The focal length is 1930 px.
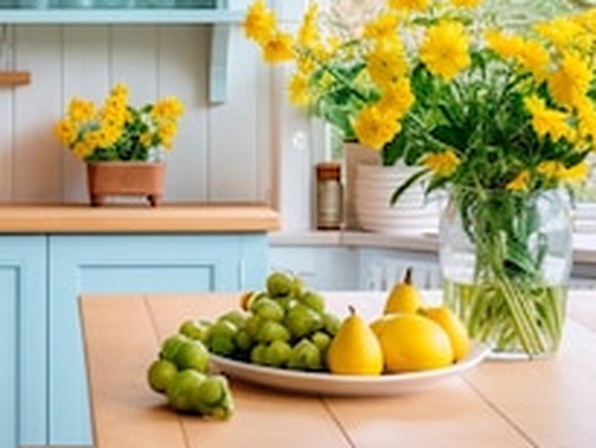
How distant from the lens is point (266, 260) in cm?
455

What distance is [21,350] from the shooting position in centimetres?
447

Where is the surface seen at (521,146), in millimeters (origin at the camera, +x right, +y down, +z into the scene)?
(296, -102, 2574)

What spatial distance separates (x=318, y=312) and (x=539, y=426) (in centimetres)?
41

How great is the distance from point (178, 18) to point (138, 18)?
10cm

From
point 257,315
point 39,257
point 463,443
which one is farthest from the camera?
point 39,257

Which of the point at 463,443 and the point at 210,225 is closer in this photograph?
the point at 463,443

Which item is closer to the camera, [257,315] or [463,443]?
[463,443]

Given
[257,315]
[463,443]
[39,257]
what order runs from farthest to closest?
[39,257] > [257,315] > [463,443]

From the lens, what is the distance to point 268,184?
4986mm

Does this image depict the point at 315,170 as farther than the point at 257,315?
Yes

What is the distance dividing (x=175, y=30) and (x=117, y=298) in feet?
5.54

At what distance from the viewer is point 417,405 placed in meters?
2.36

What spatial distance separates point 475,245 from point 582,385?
253 mm

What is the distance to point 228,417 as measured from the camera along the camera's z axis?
2247 millimetres

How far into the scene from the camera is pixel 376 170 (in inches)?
191

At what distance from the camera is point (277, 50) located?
8.46 feet

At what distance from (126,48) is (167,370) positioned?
2.73m

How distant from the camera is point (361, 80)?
4461mm

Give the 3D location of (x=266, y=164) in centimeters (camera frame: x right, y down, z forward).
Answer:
(-8, -15, 499)

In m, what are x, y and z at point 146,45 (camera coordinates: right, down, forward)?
(-0.39, -0.46, 4.95)

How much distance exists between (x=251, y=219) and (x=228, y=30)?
2.02 ft

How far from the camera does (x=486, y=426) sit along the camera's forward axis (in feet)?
7.27
